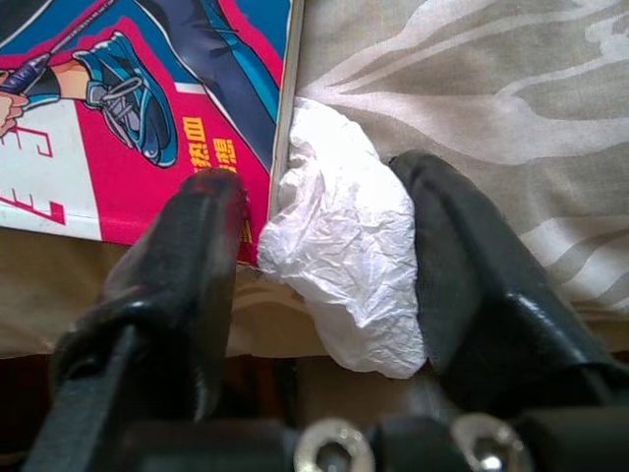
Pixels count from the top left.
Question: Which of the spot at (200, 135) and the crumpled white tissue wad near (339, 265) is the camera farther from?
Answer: spot at (200, 135)

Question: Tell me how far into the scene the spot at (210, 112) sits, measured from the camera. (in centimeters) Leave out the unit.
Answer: 10.6

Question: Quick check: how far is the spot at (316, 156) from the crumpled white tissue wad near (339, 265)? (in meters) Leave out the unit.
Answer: 0.033

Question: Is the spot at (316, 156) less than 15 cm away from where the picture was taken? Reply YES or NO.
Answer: YES

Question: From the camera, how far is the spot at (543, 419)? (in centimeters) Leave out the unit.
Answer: 5.1

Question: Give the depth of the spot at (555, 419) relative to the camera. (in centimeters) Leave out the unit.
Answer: 5.1

